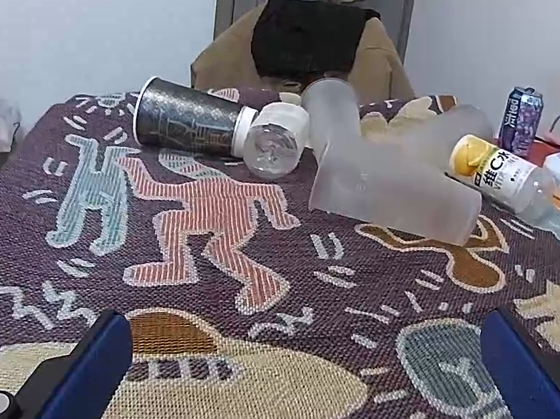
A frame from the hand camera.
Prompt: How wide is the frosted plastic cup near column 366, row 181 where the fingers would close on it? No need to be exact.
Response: 7 cm.

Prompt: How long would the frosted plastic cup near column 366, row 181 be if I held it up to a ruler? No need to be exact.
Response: 15 cm.

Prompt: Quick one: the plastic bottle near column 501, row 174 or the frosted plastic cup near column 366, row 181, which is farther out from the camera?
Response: The plastic bottle.

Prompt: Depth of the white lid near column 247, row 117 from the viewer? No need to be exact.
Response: 50 cm.

